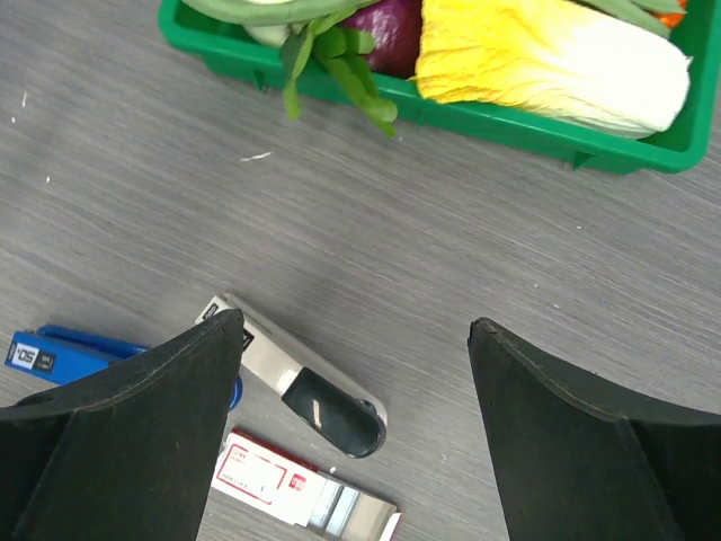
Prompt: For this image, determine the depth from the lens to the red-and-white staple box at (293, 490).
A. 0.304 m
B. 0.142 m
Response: A

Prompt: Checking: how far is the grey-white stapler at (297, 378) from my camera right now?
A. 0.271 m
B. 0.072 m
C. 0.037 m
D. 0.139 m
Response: A

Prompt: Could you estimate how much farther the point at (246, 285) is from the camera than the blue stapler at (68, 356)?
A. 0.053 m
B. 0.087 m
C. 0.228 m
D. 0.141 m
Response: A

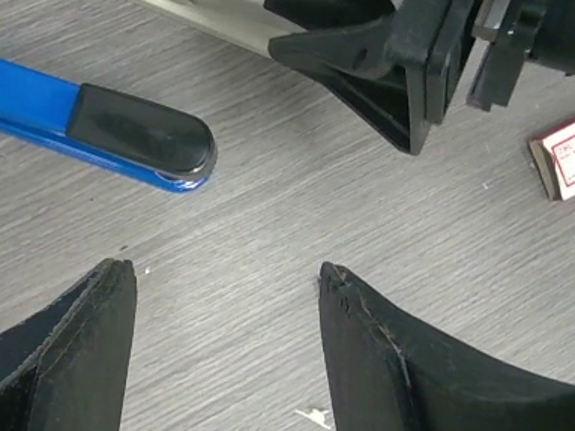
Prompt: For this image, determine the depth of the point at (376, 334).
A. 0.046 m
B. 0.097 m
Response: B

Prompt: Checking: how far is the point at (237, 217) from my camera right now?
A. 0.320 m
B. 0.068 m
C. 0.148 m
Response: A

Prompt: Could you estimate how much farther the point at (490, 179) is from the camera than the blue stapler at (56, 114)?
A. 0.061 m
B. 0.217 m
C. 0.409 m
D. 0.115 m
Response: D

